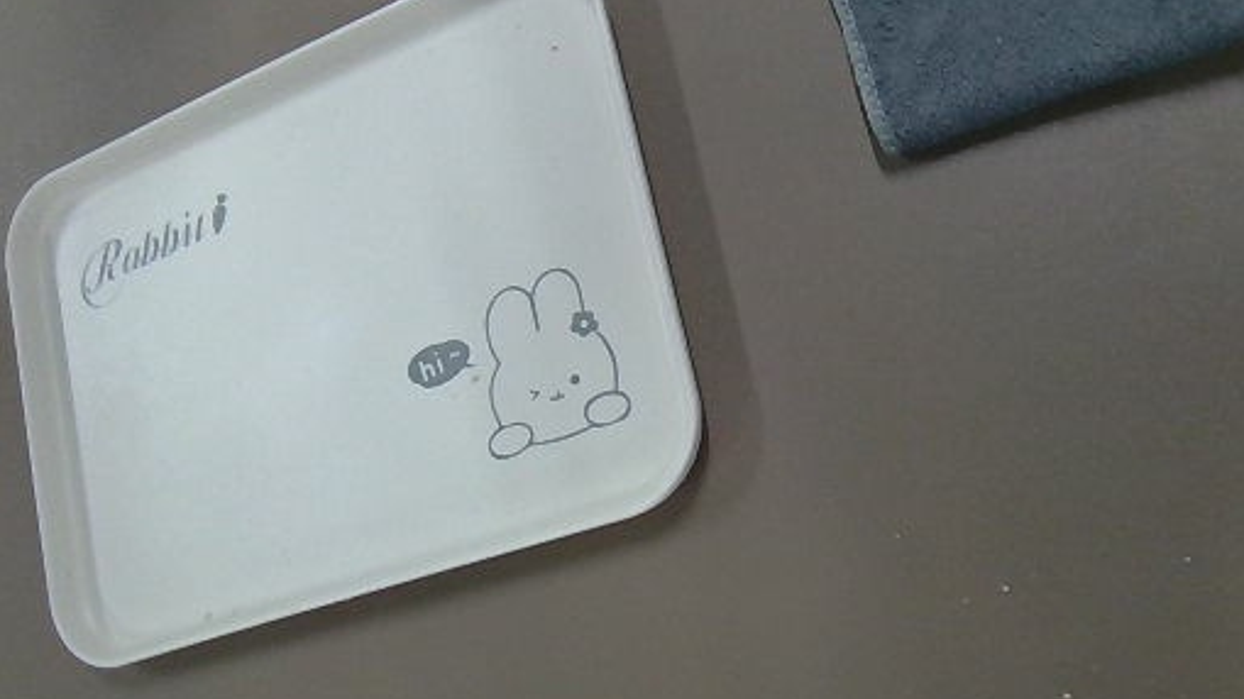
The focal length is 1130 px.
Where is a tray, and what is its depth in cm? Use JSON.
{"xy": [345, 318], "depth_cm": 45.2}
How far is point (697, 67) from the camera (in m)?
0.408
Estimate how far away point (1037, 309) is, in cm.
35.8
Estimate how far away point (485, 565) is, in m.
0.422
